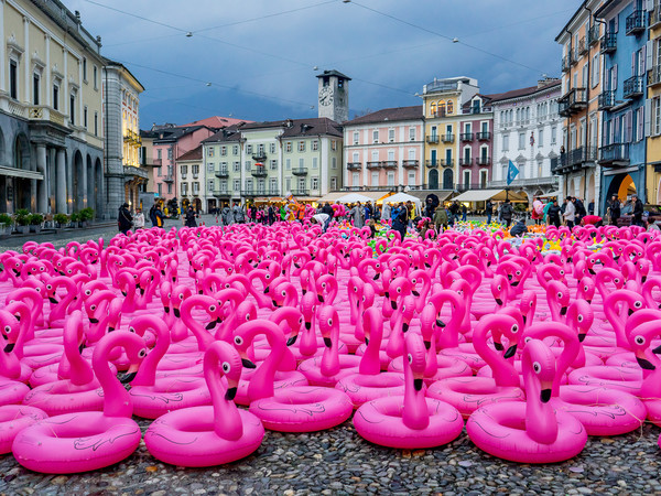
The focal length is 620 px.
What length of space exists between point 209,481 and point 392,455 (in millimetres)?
1408

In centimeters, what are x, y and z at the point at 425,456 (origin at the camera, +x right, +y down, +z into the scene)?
(74, 162, 479)

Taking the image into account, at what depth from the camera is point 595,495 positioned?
416 centimetres

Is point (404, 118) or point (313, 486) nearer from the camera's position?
point (313, 486)

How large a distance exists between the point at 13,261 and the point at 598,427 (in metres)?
9.93

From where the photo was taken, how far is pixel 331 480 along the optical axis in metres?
4.44

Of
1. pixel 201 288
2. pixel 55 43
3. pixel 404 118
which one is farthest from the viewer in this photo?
pixel 404 118

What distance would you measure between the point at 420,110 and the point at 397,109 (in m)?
3.69

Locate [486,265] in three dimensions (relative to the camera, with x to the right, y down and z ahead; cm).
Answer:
(338, 37, 1339)

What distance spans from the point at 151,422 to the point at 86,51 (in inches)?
1704

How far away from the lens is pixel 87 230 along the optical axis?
31297mm

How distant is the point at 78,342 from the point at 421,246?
8200mm

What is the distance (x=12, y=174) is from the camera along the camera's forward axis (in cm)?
2700

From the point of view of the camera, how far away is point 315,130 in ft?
233

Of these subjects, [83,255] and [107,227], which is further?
[107,227]

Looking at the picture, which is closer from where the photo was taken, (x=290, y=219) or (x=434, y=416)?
(x=434, y=416)

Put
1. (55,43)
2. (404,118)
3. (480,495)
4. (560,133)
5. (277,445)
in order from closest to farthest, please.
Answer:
(480,495) < (277,445) < (55,43) < (560,133) < (404,118)

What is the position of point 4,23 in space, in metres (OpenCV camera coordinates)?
(-15.45, -10.64, 29.30)

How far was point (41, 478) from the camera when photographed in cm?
441

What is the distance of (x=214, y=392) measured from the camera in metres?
4.70

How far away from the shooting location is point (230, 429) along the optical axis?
458 cm

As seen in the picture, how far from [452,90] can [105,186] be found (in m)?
35.0

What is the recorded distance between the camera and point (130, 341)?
536 centimetres
